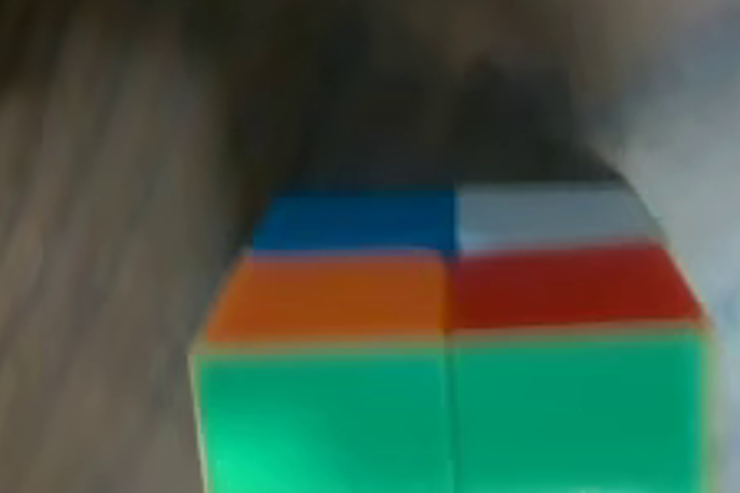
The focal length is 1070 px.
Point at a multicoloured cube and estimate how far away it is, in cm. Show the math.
Pixel: (452, 343)
Opposite edges: (207, 477), (704, 464)
Span in pixels = sqrt((704 - 207)^2 + (477 - 464)^2) = 497 px
True span: about 4.7 cm
Depth = focal length * true span / span in pixels = 1070 * 4.7 / 497 = 10.1 cm
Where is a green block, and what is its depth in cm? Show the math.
Pixel: (327, 455)
Opposite edges: (209, 463), (452, 451)
Span in pixels = sqrt((452 - 209)^2 + (463 - 451)^2) = 243 px
True span: about 2.3 cm
Depth = focal length * true span / span in pixels = 1070 * 2.3 / 243 = 10.1 cm
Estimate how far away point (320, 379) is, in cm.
9.9
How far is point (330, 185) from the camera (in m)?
0.147
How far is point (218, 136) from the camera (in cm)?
14.5
